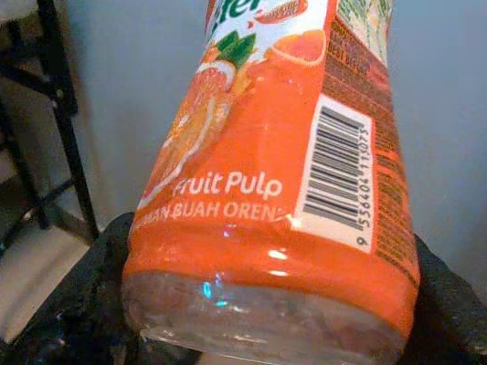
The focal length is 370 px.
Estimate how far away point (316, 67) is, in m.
0.073
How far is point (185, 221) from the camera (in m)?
0.060
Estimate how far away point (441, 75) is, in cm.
37.2
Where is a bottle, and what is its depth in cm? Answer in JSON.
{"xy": [271, 240], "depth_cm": 5.6}
